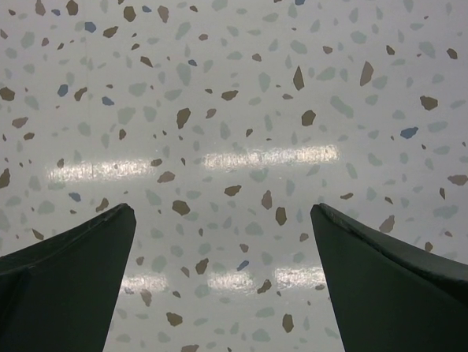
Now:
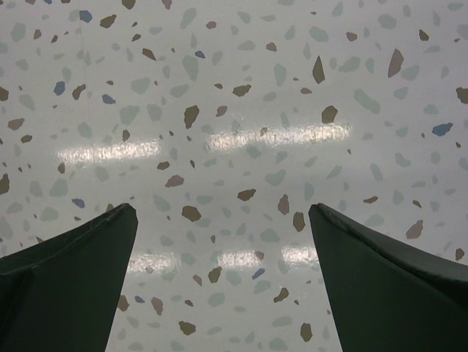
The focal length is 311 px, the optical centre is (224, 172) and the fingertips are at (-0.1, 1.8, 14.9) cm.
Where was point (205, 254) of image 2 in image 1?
[193, 246]
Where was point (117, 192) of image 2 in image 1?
[112, 187]
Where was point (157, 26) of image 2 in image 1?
[155, 37]
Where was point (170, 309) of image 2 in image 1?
[158, 300]
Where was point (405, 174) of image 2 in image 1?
[377, 173]
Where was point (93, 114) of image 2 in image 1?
[92, 115]
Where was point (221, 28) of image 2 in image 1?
[212, 40]
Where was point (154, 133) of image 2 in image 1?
[148, 133]
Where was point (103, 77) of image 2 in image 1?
[104, 81]
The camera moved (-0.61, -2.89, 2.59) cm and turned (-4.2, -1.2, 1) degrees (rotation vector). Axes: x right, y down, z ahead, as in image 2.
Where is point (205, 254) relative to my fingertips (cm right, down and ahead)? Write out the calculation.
Same point in image 1: (193, 246)
Lens distortion: small
With the camera's turn undone = (193, 246) rotated by (4.2, 1.2, -1) degrees = (201, 223)
Shift in y = 223 - 254 = -31 px
Pixels from centre = 223 - 172 = 51 px
Depth = (focal length * move down - pixels from centre * move ahead) / shift = (311 * (-2.89) - 51 * 2.59) / (-31) = (-898.79 - 132.09) / (-31) = -1030.88 / (-31) = 33.3 cm
Right of the camera = (x - centre x) * depth / focal length = (205 - 224) * 33.3 / 311 = -2.0 cm
Down from the camera = (y - centre y) * depth / focal length = (254 - 172) * 33.3 / 311 = 8.8 cm
Offset = (right, down, depth) - fingertips = (-2.0, 8.8, 33.3) - (-0.1, 1.8, 14.9) = (-1.9, 7.0, 18.4) cm
Between the fingers? no
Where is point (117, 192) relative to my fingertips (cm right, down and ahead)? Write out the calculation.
Same point in image 1: (112, 187)
Lens distortion: small
With the camera's turn undone = (112, 187) rotated by (4.2, 1.2, -1) degrees = (119, 166)
Shift in y = 166 - 192 = -26 px
Pixels from centre = 166 - 172 = -6 px
Depth = (focal length * move down - pixels from centre * move ahead) / shift = (311 * (-2.89) - (-6) * 2.59) / (-26) = (-898.79 - (-15.54)) / (-26) = -883.25 / (-26) = 34.0 cm
Right of the camera = (x - centre x) * depth / focal length = (117 - 224) * 34.0 / 311 = -11.7 cm
Down from the camera = (y - centre y) * depth / focal length = (192 - 172) * 34.0 / 311 = 2.2 cm
Offset = (right, down, depth) - fingertips = (-11.7, 2.2, 34.0) - (-0.1, 1.8, 14.9) = (-11.6, 0.4, 19.1) cm
Between the fingers? no
